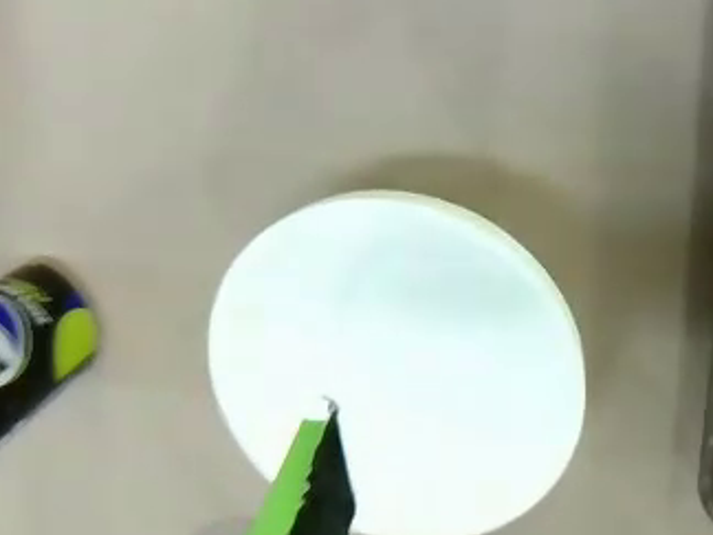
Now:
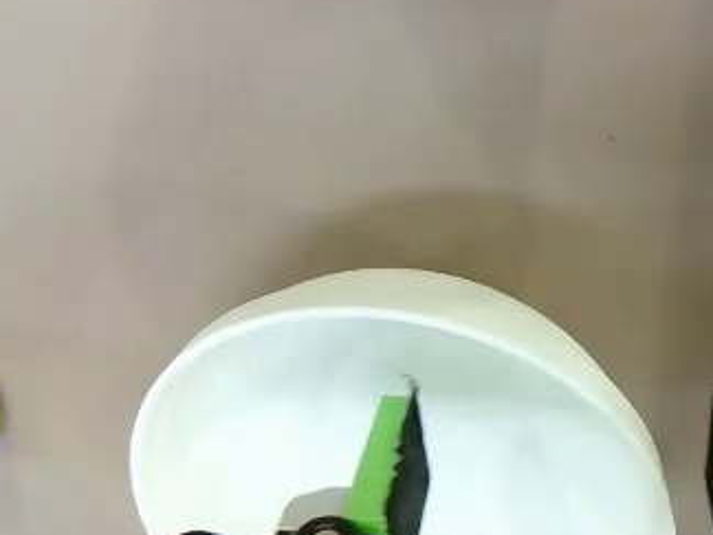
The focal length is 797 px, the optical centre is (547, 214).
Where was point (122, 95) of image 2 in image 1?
[217, 90]
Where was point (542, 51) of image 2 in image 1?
[499, 56]
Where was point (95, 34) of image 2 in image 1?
[200, 47]
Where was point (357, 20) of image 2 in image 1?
[379, 38]
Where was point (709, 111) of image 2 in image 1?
[613, 93]
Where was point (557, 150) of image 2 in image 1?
[512, 123]
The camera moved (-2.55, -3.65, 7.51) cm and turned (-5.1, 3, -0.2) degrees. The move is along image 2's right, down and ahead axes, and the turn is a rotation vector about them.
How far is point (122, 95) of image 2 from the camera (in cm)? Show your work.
Same point in image 1: (217, 90)
Lens distortion: too large to triangulate
Estimated depth ~ 16.3 cm
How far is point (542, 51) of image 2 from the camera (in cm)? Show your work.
Same point in image 1: (499, 56)
Lens distortion: small
Corrected for the turn = (499, 56) rotated by (5.1, -3, 0.2) degrees = (456, -20)
Parallax in x = 456 - 542 = -86 px
Pixels from centre = 456 - 547 = -91 px
Depth = (focal length * move right - pixels from centre * move ahead) / parallax = (797 * (-2.55) - (-91) * 7.51) / (-86) = (-2032.35 - (-683.41)) / (-86) = -1348.94 / (-86) = 15.7 cm
